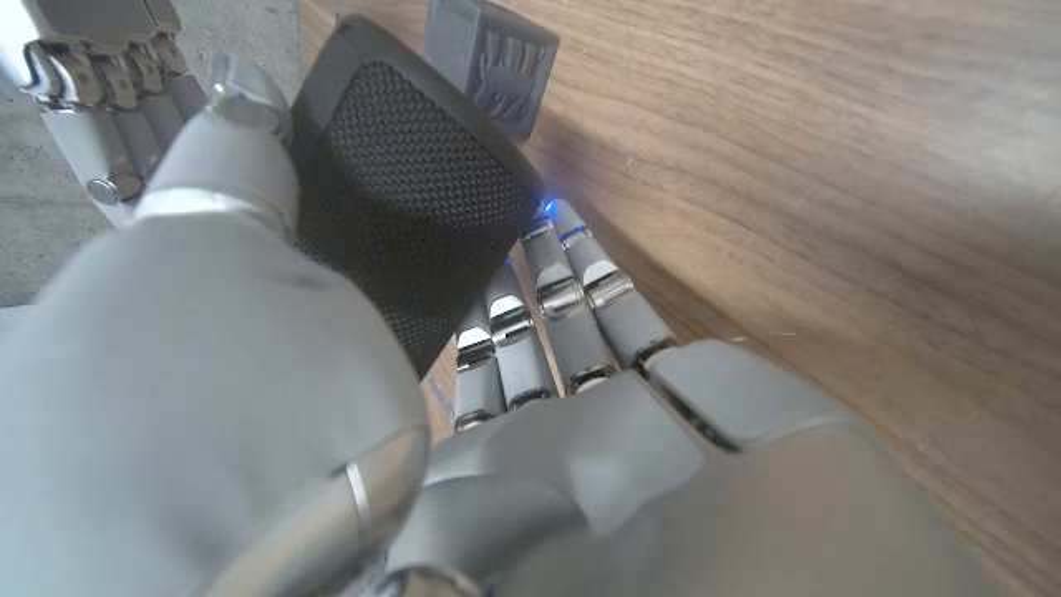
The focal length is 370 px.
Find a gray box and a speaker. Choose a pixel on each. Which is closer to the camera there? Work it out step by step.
Gray box: pixel (493, 58), depth ≈ 19.6 cm
Speaker: pixel (400, 206), depth ≈ 10.1 cm
Depths: 10.1 < 19.6
Closer to the camera: speaker
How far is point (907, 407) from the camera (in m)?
0.12
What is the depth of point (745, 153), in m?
0.15
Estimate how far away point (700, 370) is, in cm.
7.6
